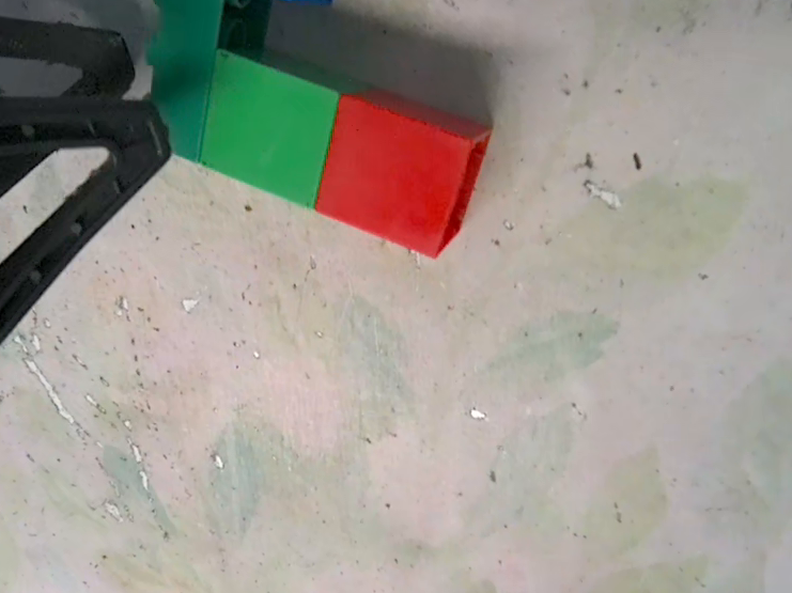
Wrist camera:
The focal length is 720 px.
To line the red square brick @ <403, 149> up vertically with the green square brick @ <268, 109> in the picture, must the red square brick @ <403, 149> slide to the right? Answer: No
After rotating this photo by 360 degrees, is the red square brick @ <403, 149> to the left or right of the green square brick @ <268, 109>? Answer: Right
